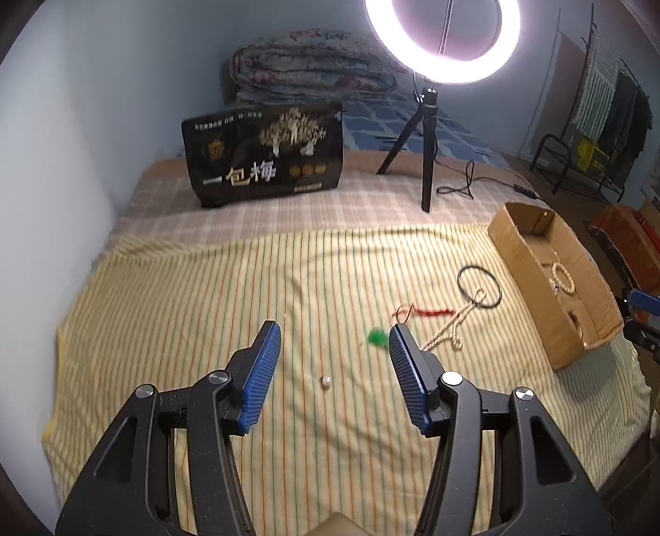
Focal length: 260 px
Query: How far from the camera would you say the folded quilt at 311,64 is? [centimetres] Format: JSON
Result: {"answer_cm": 80.5}
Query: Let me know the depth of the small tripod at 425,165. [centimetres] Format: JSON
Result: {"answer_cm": 38.3}
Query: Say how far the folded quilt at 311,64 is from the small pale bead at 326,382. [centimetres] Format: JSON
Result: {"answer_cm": 109.2}
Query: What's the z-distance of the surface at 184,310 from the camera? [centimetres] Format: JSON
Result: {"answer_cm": 25.1}
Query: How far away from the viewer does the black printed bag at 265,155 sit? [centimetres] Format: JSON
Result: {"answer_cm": 34.8}
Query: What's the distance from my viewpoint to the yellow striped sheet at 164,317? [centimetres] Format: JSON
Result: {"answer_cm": 24.1}
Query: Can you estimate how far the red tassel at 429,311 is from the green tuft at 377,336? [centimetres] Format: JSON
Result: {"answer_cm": 7.0}
